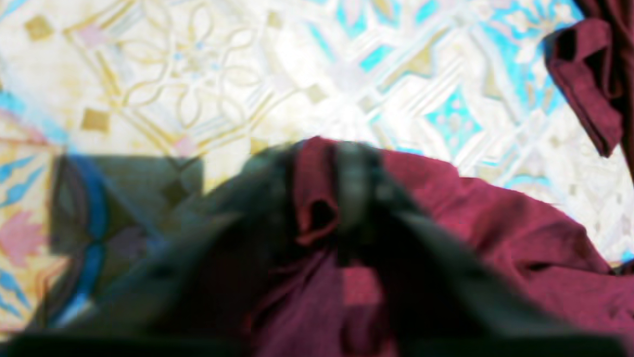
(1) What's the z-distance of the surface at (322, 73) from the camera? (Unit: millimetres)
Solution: 123 millimetres.
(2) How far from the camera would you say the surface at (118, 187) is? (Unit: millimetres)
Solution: 100 millimetres.
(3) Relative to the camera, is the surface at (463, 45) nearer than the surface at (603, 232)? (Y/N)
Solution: Y.
